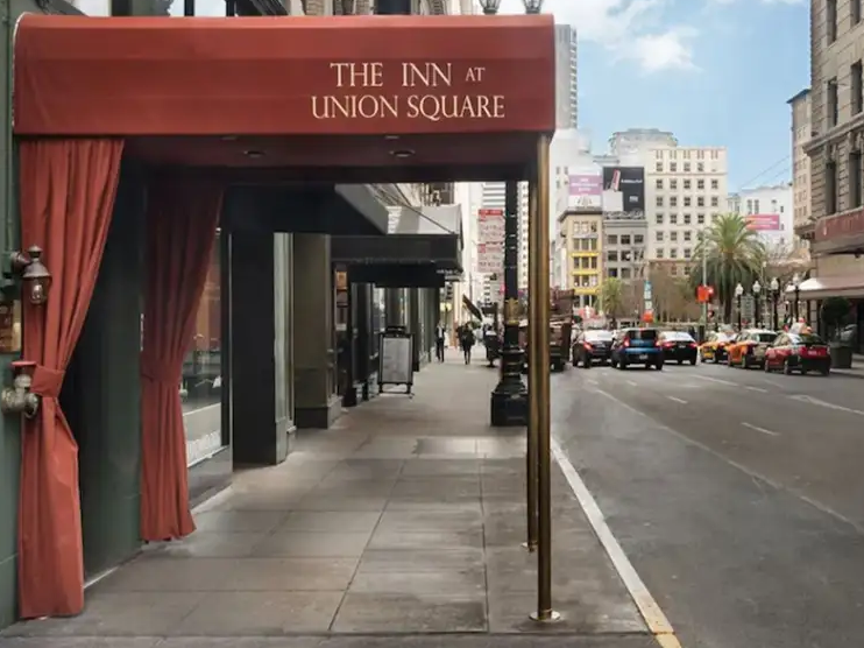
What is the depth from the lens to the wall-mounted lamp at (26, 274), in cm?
650.8
